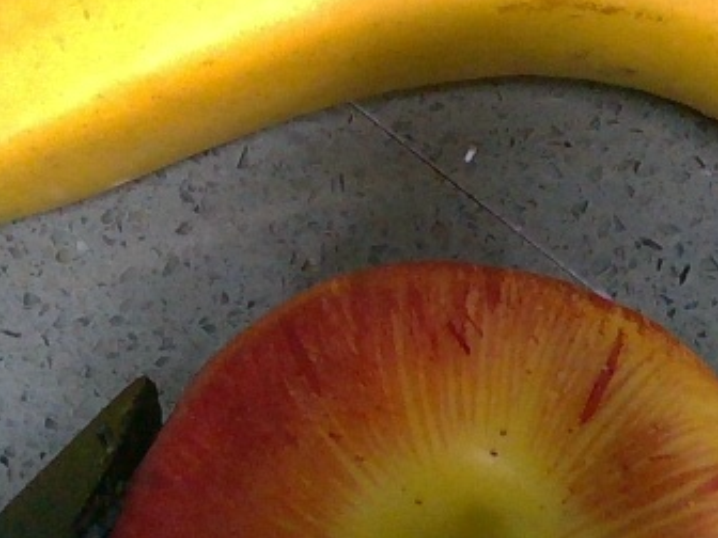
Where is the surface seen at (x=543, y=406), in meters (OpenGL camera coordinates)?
(0.015, -0.011, -0.070)

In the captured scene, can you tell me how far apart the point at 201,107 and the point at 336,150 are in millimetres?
29

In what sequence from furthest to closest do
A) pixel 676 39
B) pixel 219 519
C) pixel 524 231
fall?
1. pixel 524 231
2. pixel 676 39
3. pixel 219 519

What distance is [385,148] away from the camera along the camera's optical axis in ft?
0.480

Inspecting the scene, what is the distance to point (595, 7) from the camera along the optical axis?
4.52 inches

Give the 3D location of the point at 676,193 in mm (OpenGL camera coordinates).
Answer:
(51, 12, -138)

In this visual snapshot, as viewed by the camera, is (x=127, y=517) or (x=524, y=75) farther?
(x=524, y=75)

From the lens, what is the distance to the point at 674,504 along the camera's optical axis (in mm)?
67

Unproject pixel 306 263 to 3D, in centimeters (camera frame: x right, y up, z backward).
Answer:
(-0.9, 0.1, -14.2)

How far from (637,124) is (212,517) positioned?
103mm

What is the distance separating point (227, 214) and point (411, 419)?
84mm

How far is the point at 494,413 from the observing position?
0.070m

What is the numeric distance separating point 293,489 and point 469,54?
0.078m

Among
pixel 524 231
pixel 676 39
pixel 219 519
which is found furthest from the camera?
pixel 524 231

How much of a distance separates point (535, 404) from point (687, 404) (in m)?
0.012

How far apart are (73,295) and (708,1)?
10.9 cm

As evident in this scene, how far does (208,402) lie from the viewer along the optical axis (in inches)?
2.89

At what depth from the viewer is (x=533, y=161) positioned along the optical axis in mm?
142

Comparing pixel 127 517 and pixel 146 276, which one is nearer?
pixel 127 517

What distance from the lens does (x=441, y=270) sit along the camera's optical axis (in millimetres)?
75

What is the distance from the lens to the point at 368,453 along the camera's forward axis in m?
0.069

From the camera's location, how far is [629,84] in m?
0.131

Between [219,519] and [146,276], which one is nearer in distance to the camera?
[219,519]
